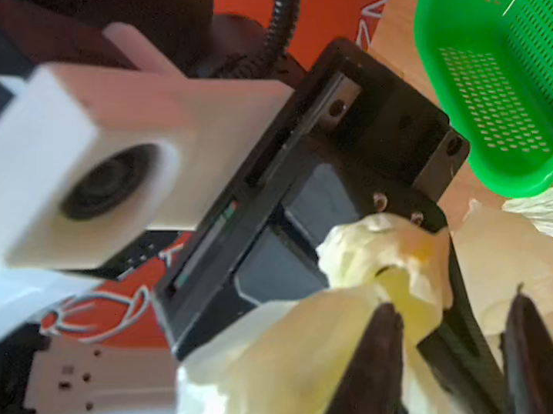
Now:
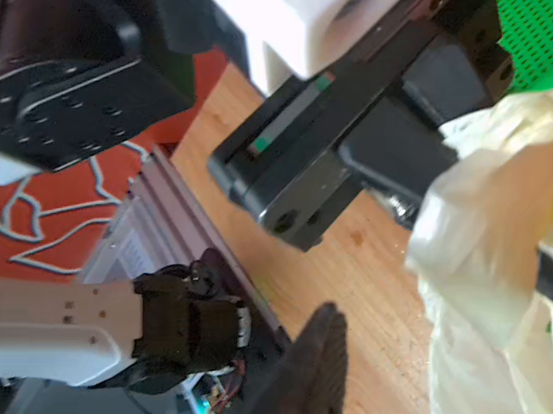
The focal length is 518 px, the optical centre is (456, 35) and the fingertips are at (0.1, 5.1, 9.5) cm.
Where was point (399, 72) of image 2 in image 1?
[279, 200]
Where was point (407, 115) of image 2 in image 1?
[287, 242]
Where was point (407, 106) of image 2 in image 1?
[287, 233]
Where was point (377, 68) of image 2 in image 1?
[267, 196]
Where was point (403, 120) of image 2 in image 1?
[284, 248]
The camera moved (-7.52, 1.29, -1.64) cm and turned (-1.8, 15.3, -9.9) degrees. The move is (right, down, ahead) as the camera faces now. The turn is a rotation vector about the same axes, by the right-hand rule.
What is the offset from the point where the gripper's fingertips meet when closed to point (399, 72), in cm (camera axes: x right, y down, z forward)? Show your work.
Match in image 1: (279, 200)
Lens distortion: small
With the camera's turn undone = (279, 200) rotated by (1.8, -15.3, 9.9) degrees = (78, 155)
Disparity in x = 78 − 399 = -321 px
Pixels from centre = 78 − 456 = -378 px
Depth = (focal length × move right − pixels from centre × move ahead) ÷ disparity = (518 × (-7.52) − (-378) × (-1.64)) ÷ (-321) = (-3895.36 − 619.92) ÷ (-321) = -4515.28 ÷ (-321) = 14.1 cm
Right of the camera = (x − centre x) × depth ÷ focal length = (399 − 456) × 14.1 ÷ 518 = -1.6 cm
Down from the camera = (y − centre y) × depth ÷ focal length = (72 − 35) × 14.1 ÷ 518 = 1.0 cm
Offset = (right, down, depth) − fingertips = (-1.6, 1.0, 14.1) − (0.1, 5.1, 9.5) = (-1.7, -4.1, 4.6) cm
Would closing now pinch that exact spot? no
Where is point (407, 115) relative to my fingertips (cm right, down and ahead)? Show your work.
Match in image 1: (287, 242)
Lens distortion: small
With the camera's turn undone = (287, 242) rotated by (1.8, -15.3, 9.9) degrees = (80, 203)
Disparity in x = 80 − 407 = -327 px
Pixels from centre = 80 − 456 = -376 px
Depth = (focal length × move right − pixels from centre × move ahead) ÷ disparity = (518 × (-7.52) − (-376) × (-1.64)) ÷ (-327) = (-3895.36 − 616.64) ÷ (-327) = -4512 ÷ (-327) = 13.8 cm
Right of the camera = (x − centre x) × depth ÷ focal length = (407 − 456) × 13.8 ÷ 518 = -1.3 cm
Down from the camera = (y − centre y) × depth ÷ focal length = (115 − 35) × 13.8 ÷ 518 = 2.1 cm
Offset = (right, down, depth) − fingertips = (-1.3, 2.1, 13.8) − (0.1, 5.1, 9.5) = (-1.4, -3.0, 4.3) cm
Would closing now pinch that exact spot? no
